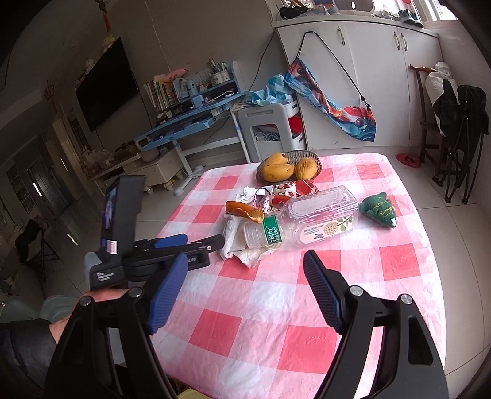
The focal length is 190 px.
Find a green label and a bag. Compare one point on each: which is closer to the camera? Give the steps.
Green label: at (270, 223), depth ~ 25.0 cm
Bag: at (357, 121), depth ~ 90.8 cm
Compare the depths: 25.0 < 90.8
Closer to the camera: green label
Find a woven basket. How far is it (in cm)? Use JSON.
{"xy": [294, 157], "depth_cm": 42.8}
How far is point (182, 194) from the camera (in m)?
1.492
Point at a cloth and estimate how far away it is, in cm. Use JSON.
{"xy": [237, 335], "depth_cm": 18.2}
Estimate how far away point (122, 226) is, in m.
0.148
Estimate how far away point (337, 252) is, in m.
0.231
